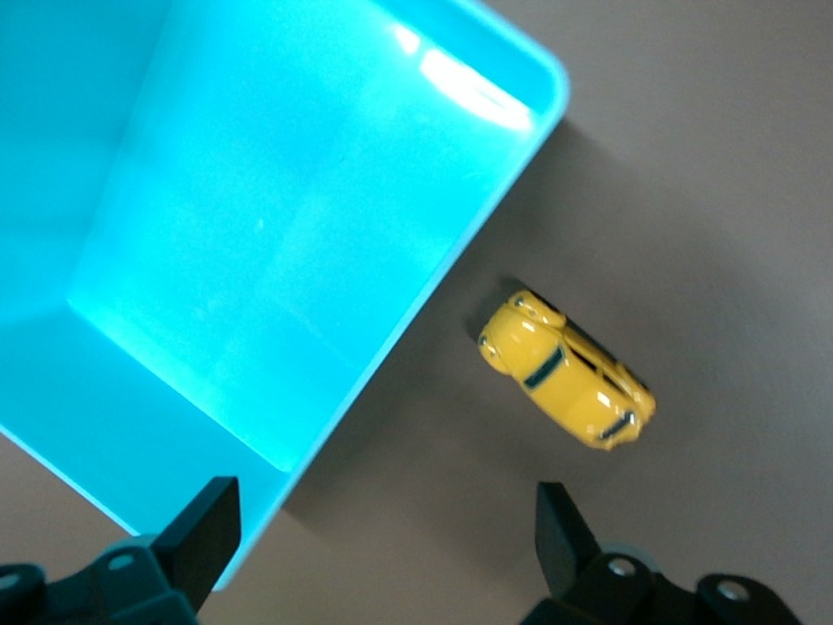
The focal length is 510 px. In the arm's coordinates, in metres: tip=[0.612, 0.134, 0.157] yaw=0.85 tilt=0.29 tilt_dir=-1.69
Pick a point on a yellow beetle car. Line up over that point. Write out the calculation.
Yellow beetle car: at (570, 376)
Going straight down, the gripper lands at: (465, 355)
Gap right in the image ≈ 0.063 m
Gap up in the image ≈ 0.003 m
Image right, in the arm's axes = (cos(yaw), sin(yaw)) = (cos(0.85), sin(0.85)) = (0.660, 0.751)
Image up, in the arm's axes = (-sin(yaw), cos(yaw)) = (-0.751, 0.660)
Move = gap right × image right + gap up × image up = 0.063 × (0.660, 0.751) + 0.003 × (-0.751, 0.660) = (0.039, 0.049) m
Goal = tip + move = (0.612, 0.134) + (0.039, 0.049) = (0.651, 0.183) m
Distance to move = √(0.039² + 0.049²) = 0.063 m
Lined up to begin with (within 0.02 m)? 0.063 ≥ 0.02, so no
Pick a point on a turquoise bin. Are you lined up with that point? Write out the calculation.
Turquoise bin: at (247, 182)
Going straight down, the gripper lands at: (465, 355)
Gap right in the image ≈ -0.138 m
Gap up in the image ≈ 0.107 m
Image right, in the arm's axes = (cos(yaw), sin(yaw)) = (cos(0.85), sin(0.85)) = (0.660, 0.751)
Image up, in the arm's axes = (-sin(yaw), cos(yaw)) = (-0.751, 0.660)
Move = gap right × image right + gap up × image up = -0.138 × (0.660, 0.751) + 0.107 × (-0.751, 0.660) = (-0.171, -0.033) m
Goal = tip + move = (0.612, 0.134) + (-0.171, -0.033) = (0.441, 0.101) m
Distance to move = √((-0.171)² + (-0.033)²) = 0.174 m
Lined up (within 0.02 m)? 0.174 ≥ 0.02, so no
